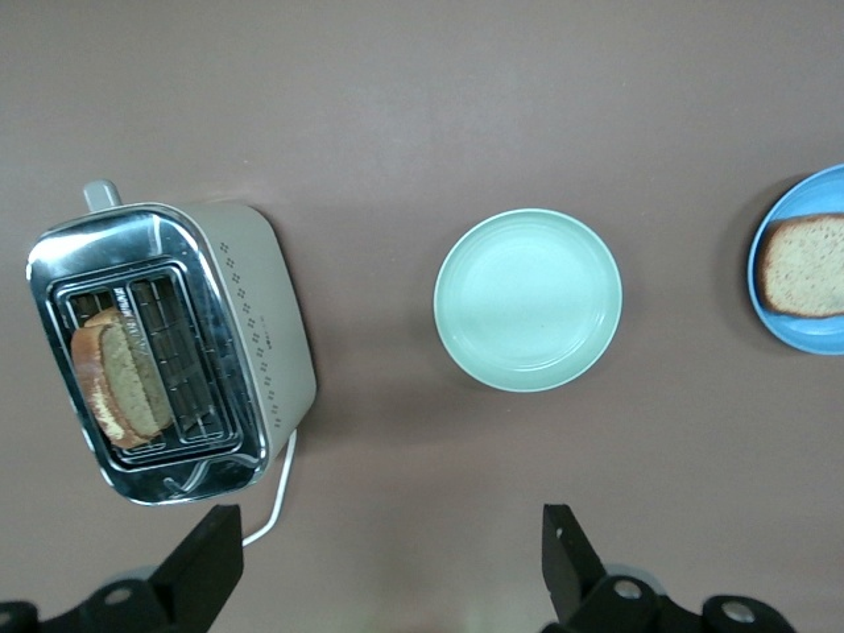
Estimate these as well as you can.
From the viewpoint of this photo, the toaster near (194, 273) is 39.0 cm away.
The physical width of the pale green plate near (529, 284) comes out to 20.0 cm.
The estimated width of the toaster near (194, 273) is 21.3 cm.
